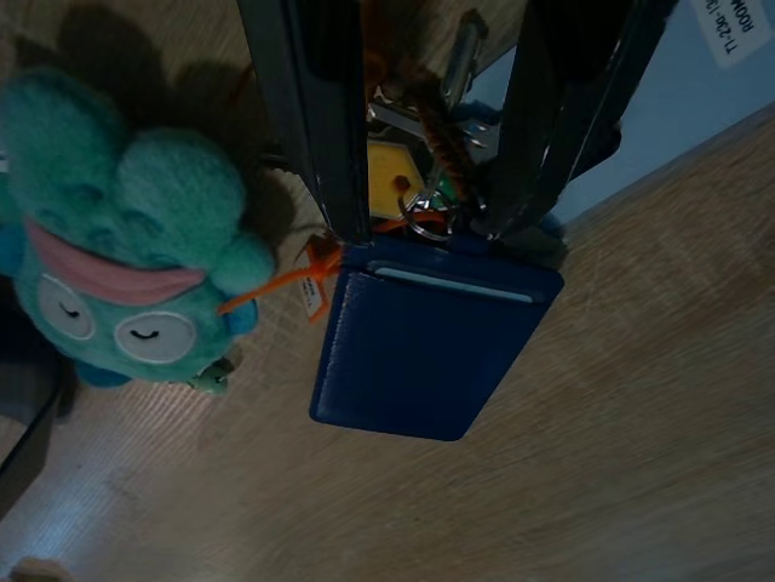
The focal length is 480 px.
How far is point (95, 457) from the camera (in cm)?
26.3
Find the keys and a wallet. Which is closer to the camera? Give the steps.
Keys: pixel (419, 181), depth: about 13.4 cm
Wallet: pixel (424, 347), depth: about 16.8 cm
Depths: 13.4 < 16.8
Answer: keys
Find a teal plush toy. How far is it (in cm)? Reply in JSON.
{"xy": [135, 254], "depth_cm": 12.7}
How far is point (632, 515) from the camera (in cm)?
23.4
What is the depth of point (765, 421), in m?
0.184
